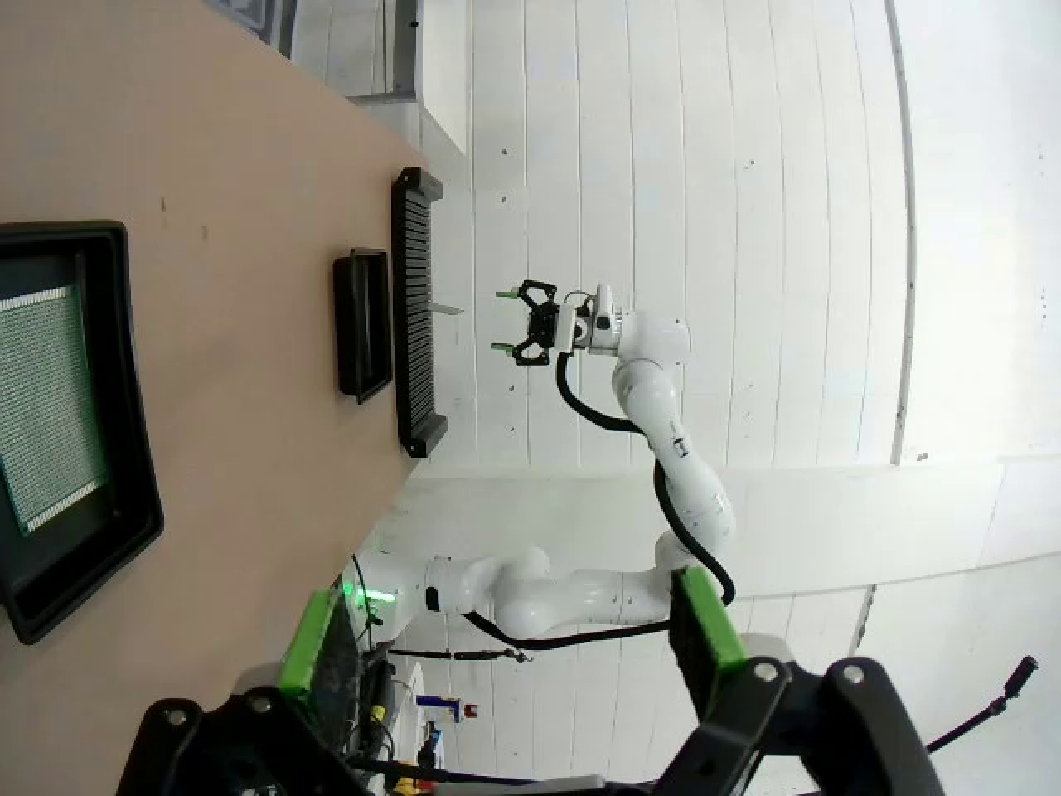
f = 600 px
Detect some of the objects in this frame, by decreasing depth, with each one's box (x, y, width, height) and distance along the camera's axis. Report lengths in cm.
1. black slotted rack: [391, 167, 57, 291], 103.5 cm
2. black plastic tray: [333, 249, 60, 154], 73.7 cm
3. black plastic tray: [0, 221, 162, 422], 23.5 cm

